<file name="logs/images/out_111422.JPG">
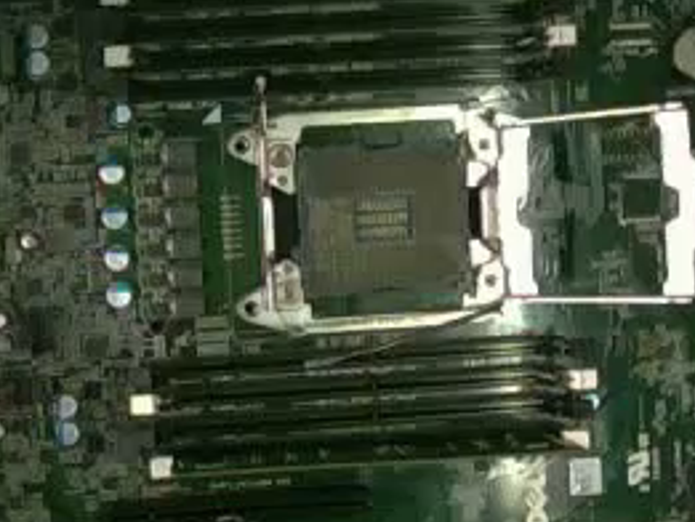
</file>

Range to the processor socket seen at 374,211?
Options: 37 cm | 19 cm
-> 37 cm
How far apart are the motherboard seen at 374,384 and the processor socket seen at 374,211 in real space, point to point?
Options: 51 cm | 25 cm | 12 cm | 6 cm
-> 6 cm
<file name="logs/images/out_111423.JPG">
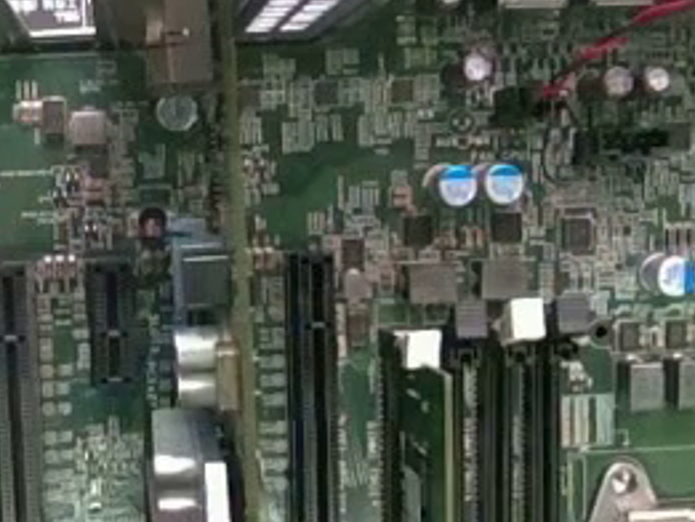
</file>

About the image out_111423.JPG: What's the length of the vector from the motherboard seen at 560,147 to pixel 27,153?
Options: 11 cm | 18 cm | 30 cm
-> 11 cm
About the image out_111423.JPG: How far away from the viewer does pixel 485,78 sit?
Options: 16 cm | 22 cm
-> 22 cm
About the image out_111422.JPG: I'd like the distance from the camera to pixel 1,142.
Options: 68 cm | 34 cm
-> 34 cm
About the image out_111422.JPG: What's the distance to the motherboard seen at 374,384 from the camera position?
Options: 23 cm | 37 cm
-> 37 cm
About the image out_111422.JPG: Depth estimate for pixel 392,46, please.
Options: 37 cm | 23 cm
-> 37 cm
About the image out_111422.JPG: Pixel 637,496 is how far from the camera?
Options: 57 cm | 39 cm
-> 39 cm
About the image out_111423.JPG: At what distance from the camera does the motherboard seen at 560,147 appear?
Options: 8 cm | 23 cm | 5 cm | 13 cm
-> 23 cm
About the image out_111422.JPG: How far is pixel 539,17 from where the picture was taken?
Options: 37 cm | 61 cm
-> 37 cm
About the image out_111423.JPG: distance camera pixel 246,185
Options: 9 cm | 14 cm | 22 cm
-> 22 cm
